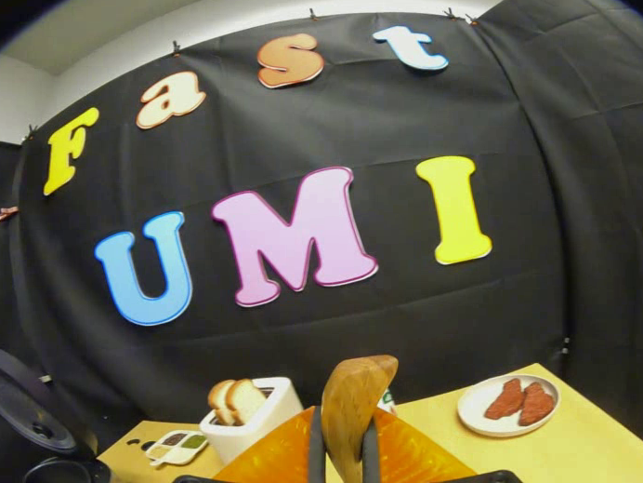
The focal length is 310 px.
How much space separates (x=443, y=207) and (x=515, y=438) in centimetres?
61.3

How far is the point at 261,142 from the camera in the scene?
2.418ft

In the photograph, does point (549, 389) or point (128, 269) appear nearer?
point (549, 389)

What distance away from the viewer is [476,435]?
0.367 metres

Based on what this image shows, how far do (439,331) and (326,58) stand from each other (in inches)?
37.97

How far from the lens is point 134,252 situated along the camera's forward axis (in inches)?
28.05

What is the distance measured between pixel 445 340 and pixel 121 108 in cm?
131.2

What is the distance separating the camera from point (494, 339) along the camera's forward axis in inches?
26.16

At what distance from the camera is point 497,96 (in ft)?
2.459

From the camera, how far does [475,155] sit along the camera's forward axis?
0.722 metres

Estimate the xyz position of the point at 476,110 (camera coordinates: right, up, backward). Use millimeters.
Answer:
(456, 472, -742)

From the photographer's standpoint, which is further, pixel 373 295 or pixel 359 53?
pixel 359 53

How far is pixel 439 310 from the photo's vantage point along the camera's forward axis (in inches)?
26.66

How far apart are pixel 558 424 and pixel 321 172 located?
0.798 m

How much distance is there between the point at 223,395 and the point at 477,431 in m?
0.450

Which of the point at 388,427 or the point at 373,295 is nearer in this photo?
the point at 388,427

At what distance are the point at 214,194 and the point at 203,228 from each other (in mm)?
103

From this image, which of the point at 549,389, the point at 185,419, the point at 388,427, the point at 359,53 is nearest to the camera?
the point at 388,427

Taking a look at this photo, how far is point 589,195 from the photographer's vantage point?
0.578 m

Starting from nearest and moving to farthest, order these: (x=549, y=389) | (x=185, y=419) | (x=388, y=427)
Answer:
(x=388, y=427), (x=549, y=389), (x=185, y=419)

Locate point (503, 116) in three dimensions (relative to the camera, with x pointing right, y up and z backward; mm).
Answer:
(557, 471, -740)

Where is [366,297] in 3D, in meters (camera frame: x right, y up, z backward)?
(0.106, -0.149, -0.686)

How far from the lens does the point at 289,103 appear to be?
2.465 ft
